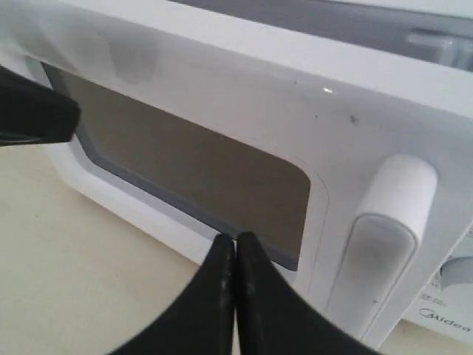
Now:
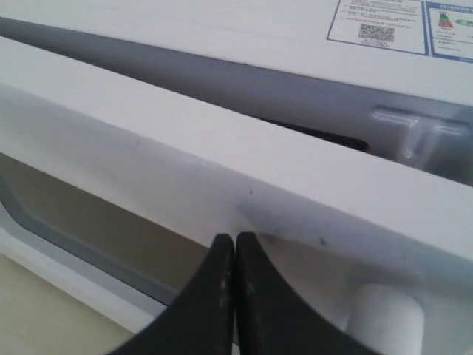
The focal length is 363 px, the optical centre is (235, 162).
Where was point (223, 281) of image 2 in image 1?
on the gripper
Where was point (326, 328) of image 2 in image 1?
on the gripper
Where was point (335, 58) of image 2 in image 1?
out of view
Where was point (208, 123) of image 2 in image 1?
[264, 32]
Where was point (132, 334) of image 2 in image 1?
[186, 263]
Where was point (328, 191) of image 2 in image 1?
[360, 75]
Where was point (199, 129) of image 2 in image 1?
[257, 37]
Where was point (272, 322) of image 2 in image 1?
on the gripper
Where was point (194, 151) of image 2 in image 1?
[253, 51]
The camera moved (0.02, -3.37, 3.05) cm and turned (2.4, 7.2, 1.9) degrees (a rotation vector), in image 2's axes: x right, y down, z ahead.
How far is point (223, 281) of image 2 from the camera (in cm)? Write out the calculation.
Same point in image 1: it moves with the camera, so can't triangulate
Depth ~ 8.7 cm
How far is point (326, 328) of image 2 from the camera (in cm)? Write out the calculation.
Same point in image 1: it moves with the camera, so can't triangulate
Depth ~ 6.8 cm
